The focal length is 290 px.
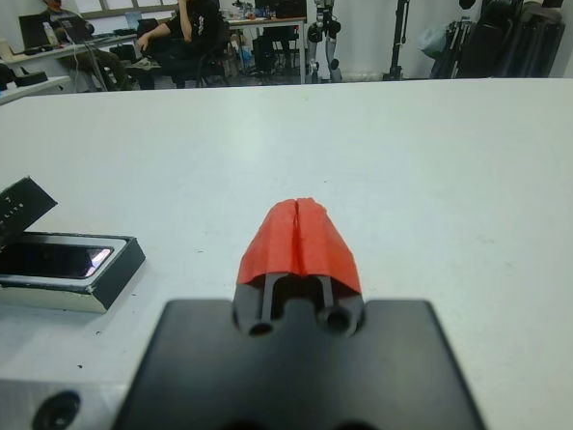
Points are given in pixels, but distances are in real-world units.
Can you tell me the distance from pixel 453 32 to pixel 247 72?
6.819ft

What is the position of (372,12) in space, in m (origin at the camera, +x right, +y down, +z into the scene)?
(0.712, -1.663, 2.441)

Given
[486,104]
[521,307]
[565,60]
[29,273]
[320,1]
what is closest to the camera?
[521,307]

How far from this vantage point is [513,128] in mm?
362

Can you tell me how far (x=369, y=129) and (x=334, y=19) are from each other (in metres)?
2.252

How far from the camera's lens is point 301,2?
259.9cm

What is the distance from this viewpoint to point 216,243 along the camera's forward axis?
0.218m

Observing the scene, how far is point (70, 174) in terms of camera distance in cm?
34.9

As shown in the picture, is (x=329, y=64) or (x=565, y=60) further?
(x=329, y=64)

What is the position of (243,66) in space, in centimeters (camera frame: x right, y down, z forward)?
(-46.6, -161.5, 326.1)

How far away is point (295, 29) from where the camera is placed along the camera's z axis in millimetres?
2966

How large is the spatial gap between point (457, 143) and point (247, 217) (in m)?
0.265

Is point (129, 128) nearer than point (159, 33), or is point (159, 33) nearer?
point (129, 128)

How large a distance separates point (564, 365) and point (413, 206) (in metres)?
0.140

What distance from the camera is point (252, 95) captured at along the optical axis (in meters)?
0.608

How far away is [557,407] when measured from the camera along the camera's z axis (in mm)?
108

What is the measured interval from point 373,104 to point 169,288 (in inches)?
17.51

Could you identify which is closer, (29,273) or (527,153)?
(29,273)

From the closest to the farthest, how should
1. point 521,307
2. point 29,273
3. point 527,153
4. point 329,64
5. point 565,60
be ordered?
point 521,307 < point 29,273 < point 527,153 < point 565,60 < point 329,64

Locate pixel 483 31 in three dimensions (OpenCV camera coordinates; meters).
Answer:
(0.917, -0.851, 1.346)

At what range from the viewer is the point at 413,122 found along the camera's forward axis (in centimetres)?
40.6

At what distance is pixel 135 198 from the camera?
0.286 meters

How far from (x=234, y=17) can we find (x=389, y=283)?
11.278 feet
